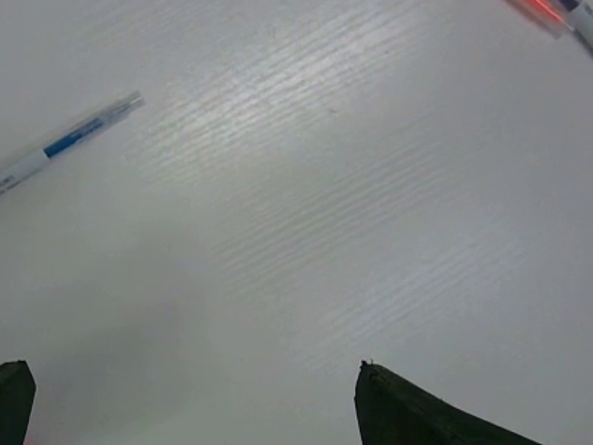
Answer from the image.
[request] Does the right side of the frame lie nearer to the orange pen near [538, 6] than the left side does?
[reply] Yes
[request] Does the blue pen near [36, 160] appear somewhere other than right of the photo's centre?
[reply] Yes
[request] From the camera's view, which way should the blue pen near [36, 160] not be slid if it is meant to get closer to the orange pen near [538, 6] sideways: left or right?
[reply] Left
[request] Viewing this photo on a small screen that starts at the top and scrolls down, which of the blue pen near [36, 160] or the orange pen near [538, 6] comes into view first?
[reply] The orange pen
